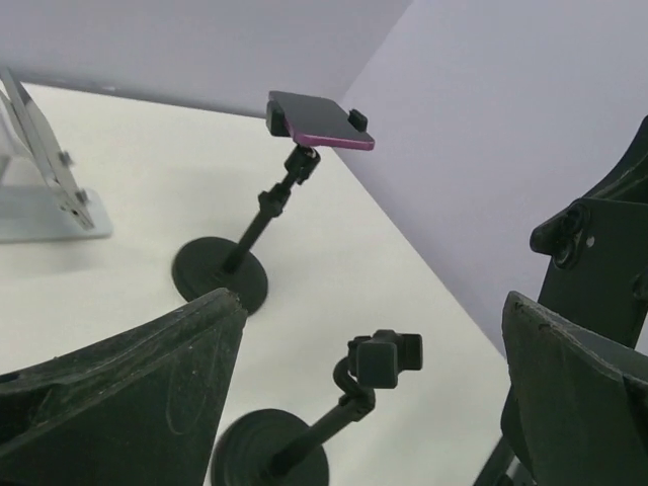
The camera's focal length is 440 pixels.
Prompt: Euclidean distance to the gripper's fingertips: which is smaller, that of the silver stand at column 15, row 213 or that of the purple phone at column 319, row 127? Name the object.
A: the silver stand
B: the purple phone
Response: B

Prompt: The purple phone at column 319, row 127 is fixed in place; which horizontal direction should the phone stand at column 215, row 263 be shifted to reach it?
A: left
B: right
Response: B

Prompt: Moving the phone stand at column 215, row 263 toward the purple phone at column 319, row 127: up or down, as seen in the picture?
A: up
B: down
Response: A

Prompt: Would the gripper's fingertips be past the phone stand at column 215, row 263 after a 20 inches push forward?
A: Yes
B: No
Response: A

